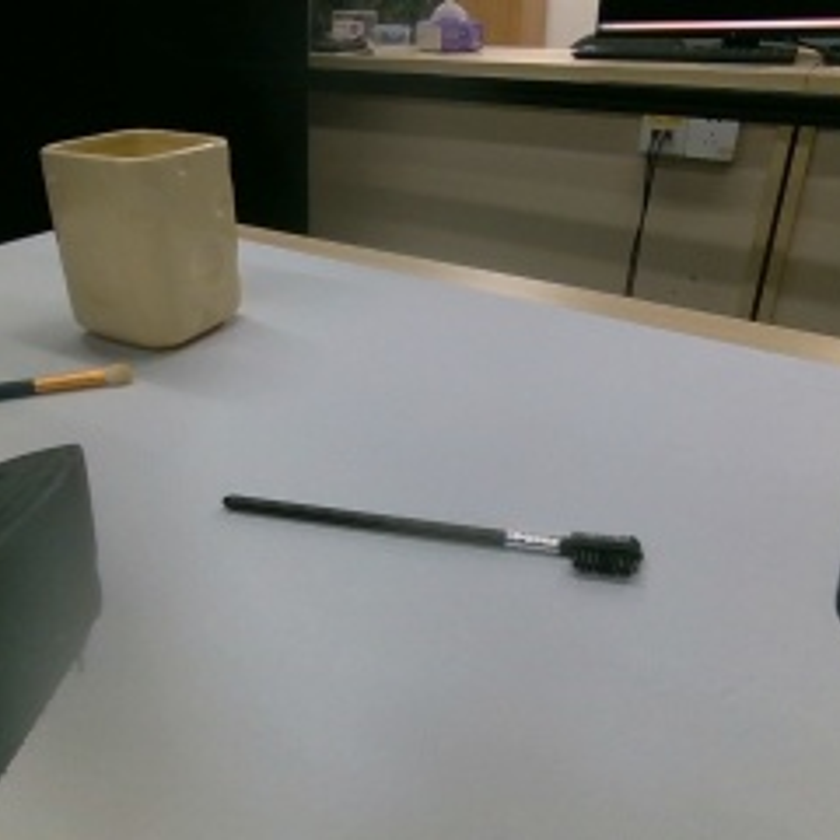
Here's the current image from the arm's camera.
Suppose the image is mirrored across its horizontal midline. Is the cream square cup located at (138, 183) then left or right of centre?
Left.
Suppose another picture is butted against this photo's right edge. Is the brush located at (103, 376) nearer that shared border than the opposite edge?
No.
